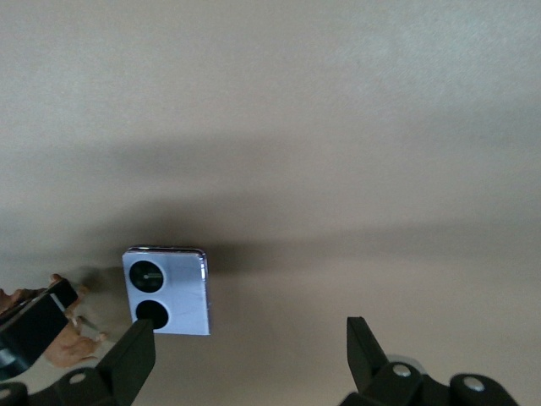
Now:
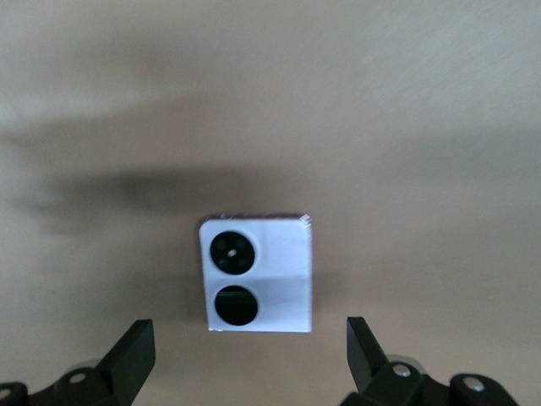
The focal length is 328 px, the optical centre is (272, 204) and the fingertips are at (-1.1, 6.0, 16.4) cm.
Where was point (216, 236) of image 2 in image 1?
[134, 264]
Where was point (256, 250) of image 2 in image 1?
[164, 275]
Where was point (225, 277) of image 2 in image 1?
[142, 294]
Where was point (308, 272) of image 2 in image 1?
[203, 292]
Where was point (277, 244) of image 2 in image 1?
[179, 271]
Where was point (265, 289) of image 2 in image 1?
[172, 303]
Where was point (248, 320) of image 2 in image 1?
[162, 325]
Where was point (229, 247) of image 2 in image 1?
[144, 272]
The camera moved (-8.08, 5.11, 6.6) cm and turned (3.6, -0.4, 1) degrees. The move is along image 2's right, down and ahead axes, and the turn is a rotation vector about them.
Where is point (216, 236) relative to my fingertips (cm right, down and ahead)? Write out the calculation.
Same point in image 1: (134, 264)
Lens distortion: small
Without the rotation = (134, 264) rotated by (-3.6, 0.4, -1) degrees = (136, 288)
Parallax in x = 136 - 216 = -80 px
Pixels from centre = 136 - 272 = -136 px
Depth = (focal length * move right - pixels from centre * move ahead) / parallax = (328 * (-8.08) - (-136) * 6.6) / (-80) = (-2650.24 - (-897.6)) / (-80) = -1752.64 / (-80) = 21.9 cm
Right of the camera = (x - centre x) * depth / focal length = (216 - 272) * 21.9 / 328 = -3.7 cm
Down from the camera = (y - centre y) * depth / focal length = (236 - 204) * 21.9 / 328 = 2.1 cm
Offset = (right, down, depth) - fingertips = (-3.7, 2.1, 21.9) - (-1.1, 6.0, 16.4) = (-2.6, -3.9, 5.5) cm
Between the fingers? no
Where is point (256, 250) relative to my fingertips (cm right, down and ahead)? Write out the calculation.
Same point in image 1: (164, 275)
Lens distortion: small
Without the rotation = (164, 275) rotated by (-3.6, 0.4, -1) degrees = (166, 299)
Parallax in x = 166 - 256 = -90 px
Pixels from centre = 166 - 272 = -106 px
Depth = (focal length * move right - pixels from centre * move ahead) / parallax = (328 * (-8.08) - (-106) * 6.6) / (-90) = (-2650.24 - (-699.6)) / (-90) = -1950.64 / (-90) = 21.7 cm
Right of the camera = (x - centre x) * depth / focal length = (256 - 272) * 21.7 / 328 = -1.1 cm
Down from the camera = (y - centre y) * depth / focal length = (250 - 204) * 21.7 / 328 = 3.0 cm
Offset = (right, down, depth) - fingertips = (-1.1, 3.0, 21.7) - (-1.1, 6.0, 16.4) = (0.0, -3.0, 5.3) cm
Between the fingers? no
